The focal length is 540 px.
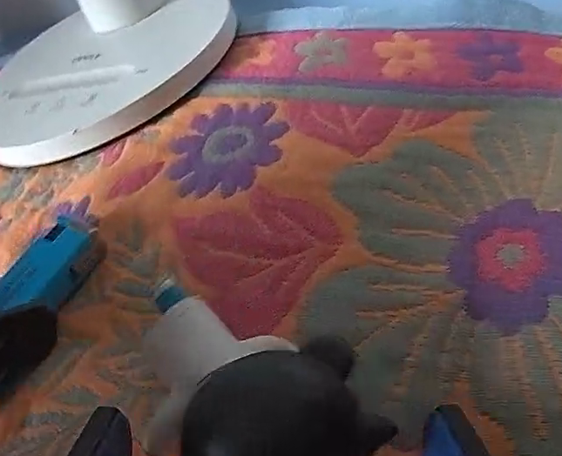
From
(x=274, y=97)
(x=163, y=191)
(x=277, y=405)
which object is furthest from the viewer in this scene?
(x=274, y=97)

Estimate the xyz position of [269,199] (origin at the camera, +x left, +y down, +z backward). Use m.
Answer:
(0.004, -0.009, -0.179)

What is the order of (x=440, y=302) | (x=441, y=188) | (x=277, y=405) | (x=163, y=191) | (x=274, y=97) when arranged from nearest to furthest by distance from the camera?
(x=277, y=405)
(x=440, y=302)
(x=441, y=188)
(x=163, y=191)
(x=274, y=97)

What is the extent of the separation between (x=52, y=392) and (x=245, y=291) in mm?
67

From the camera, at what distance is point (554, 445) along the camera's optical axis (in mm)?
105

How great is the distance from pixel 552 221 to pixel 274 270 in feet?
0.281

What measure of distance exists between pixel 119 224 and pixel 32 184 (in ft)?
0.220

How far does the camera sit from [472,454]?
8.9 centimetres

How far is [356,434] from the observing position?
9.9 centimetres

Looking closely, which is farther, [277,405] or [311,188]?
[311,188]

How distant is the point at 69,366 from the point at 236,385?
78mm

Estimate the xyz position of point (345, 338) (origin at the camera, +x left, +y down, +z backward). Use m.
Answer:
(-0.017, 0.029, -0.138)

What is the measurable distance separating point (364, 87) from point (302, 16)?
0.245 ft

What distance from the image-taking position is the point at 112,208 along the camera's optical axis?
196 mm

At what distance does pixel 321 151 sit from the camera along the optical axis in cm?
19.0

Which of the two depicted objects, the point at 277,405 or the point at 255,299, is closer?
the point at 277,405

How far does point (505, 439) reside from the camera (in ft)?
0.358

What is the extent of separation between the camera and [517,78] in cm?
19.1

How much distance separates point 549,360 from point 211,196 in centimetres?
12.2

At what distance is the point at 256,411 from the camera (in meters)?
0.095

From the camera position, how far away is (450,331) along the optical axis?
0.432ft

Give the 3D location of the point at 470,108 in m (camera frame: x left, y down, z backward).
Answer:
(-0.070, -0.045, -0.187)

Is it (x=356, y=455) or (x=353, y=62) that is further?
(x=353, y=62)
